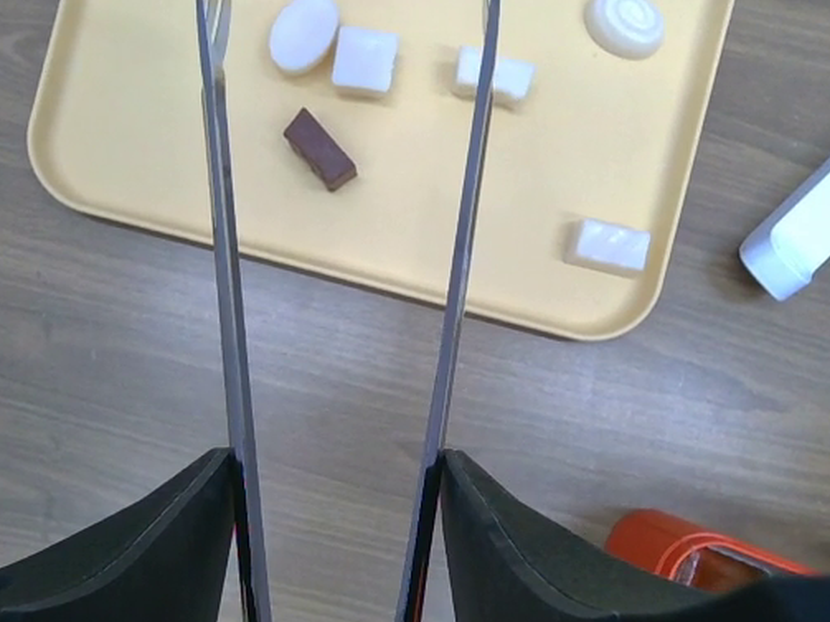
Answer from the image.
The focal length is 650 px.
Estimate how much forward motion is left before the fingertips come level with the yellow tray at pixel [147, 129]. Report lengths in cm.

21.3cm

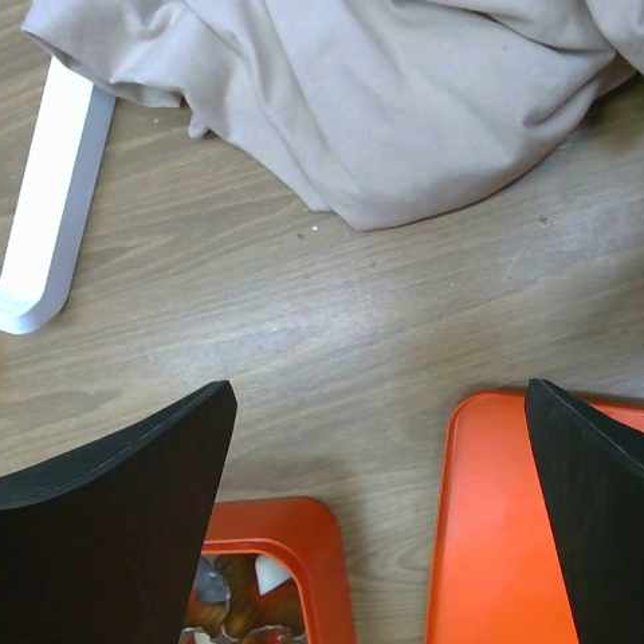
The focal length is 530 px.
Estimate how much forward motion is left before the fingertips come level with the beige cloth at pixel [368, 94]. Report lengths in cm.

15.9cm

